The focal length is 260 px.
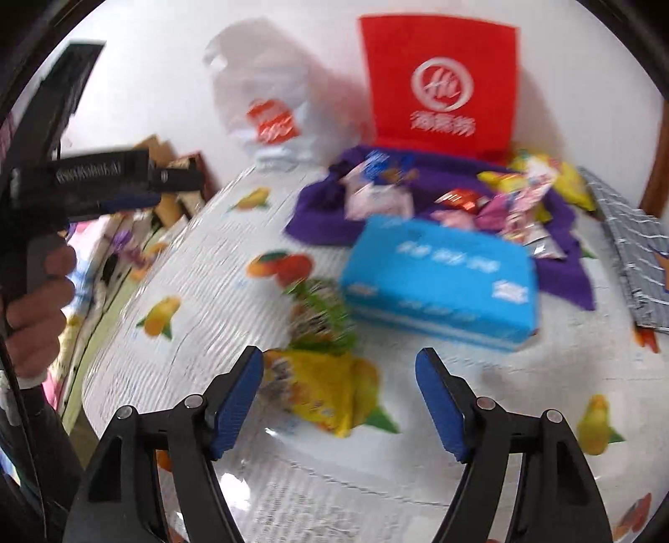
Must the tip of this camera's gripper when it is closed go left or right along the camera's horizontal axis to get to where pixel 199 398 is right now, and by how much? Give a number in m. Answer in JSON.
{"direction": "left", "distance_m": 0.049}

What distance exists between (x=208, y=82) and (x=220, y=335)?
66.6 cm

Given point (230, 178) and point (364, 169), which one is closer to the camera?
point (364, 169)

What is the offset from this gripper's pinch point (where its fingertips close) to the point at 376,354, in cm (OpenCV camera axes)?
(2.9, 2.3, 8.1)

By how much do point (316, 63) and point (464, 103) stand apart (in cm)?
24.6

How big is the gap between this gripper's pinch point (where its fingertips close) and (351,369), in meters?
0.077

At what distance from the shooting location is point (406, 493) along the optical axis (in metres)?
0.133

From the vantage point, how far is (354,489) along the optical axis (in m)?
0.141

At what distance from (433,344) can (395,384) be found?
0.048 metres

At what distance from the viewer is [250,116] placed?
37.7cm

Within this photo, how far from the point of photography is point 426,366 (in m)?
0.102

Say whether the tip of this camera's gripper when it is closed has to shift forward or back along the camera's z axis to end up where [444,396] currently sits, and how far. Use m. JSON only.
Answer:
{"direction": "back", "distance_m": 0.049}

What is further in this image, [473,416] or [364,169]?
[364,169]

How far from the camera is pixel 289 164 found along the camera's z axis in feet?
1.484

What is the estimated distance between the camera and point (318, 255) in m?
0.295

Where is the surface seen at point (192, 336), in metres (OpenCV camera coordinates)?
(-0.161, 0.057, 0.245)

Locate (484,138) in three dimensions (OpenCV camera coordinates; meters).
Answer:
(0.220, -0.222, 0.301)

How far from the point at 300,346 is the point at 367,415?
0.253ft

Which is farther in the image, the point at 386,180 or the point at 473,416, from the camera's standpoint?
the point at 386,180

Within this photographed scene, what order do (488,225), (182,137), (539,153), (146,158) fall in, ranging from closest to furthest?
(146,158) < (488,225) < (539,153) < (182,137)

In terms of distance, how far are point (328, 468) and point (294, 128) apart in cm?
45.8

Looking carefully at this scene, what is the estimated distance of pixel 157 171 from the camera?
0.115 m

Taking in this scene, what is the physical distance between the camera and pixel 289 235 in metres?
0.320

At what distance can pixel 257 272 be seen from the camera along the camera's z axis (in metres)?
0.292

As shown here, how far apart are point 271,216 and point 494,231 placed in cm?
30.7

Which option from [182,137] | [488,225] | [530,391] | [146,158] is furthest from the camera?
[182,137]

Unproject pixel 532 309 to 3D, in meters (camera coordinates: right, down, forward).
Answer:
(0.143, 0.019, 0.151)
